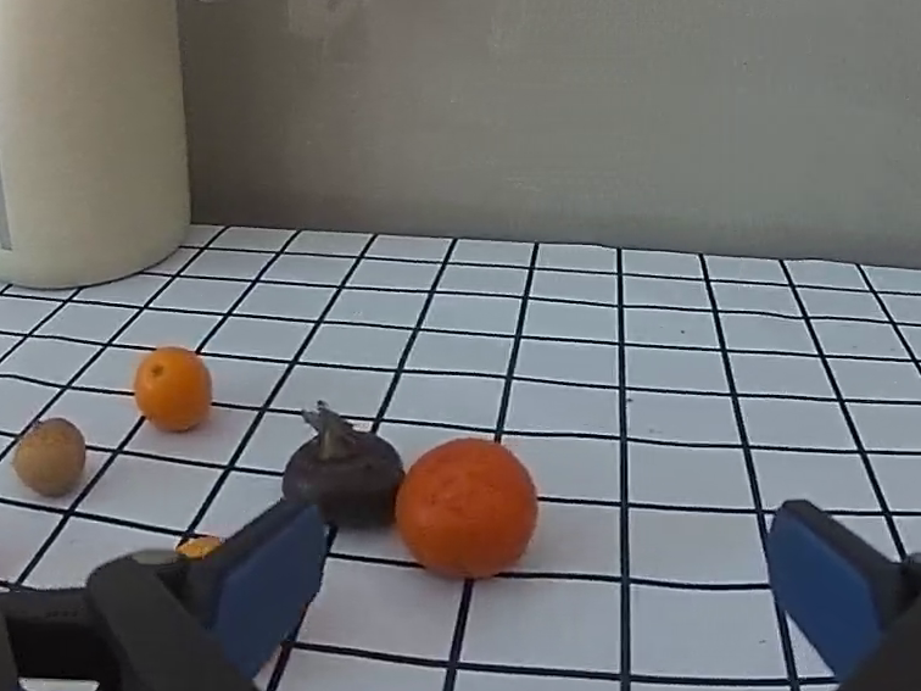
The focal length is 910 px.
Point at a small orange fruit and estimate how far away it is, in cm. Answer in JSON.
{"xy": [467, 502], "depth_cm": 25.8}
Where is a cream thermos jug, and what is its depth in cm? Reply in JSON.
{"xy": [61, 12], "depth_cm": 38.6}
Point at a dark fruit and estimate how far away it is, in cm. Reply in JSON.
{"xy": [345, 469], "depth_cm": 28.2}
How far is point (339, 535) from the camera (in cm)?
28.5
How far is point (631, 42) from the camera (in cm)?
50.6
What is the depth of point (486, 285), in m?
0.47
